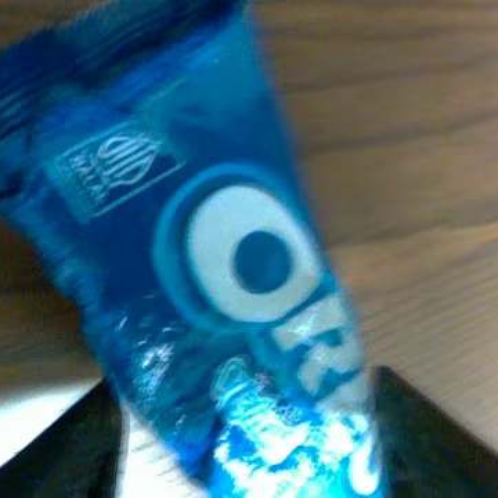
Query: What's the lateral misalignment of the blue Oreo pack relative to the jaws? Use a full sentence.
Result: The lateral move that lines the hand up with the blue Oreo pack is 1.7 centimeters left.
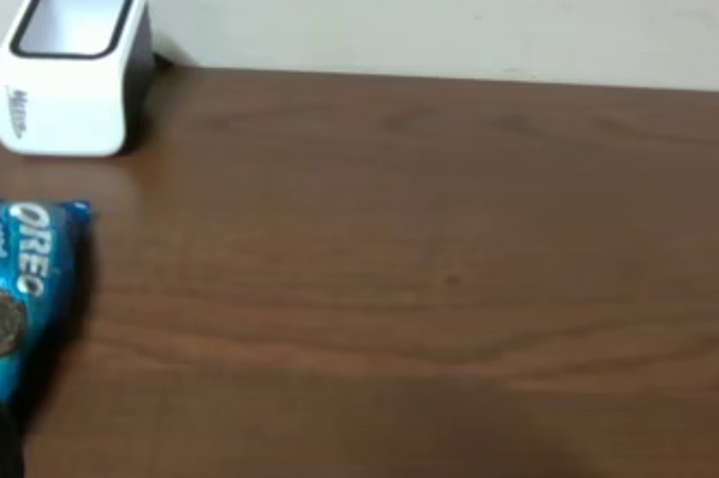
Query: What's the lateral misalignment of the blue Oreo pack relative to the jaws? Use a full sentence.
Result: The lateral move that lines the hand up with the blue Oreo pack is 15.4 centimeters left.
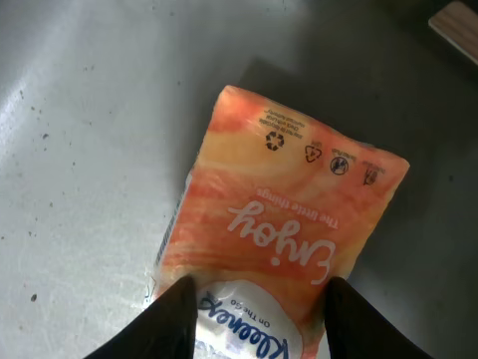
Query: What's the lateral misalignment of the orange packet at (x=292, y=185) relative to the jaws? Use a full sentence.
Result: The lateral move that lines the hand up with the orange packet is 0.9 centimeters right.
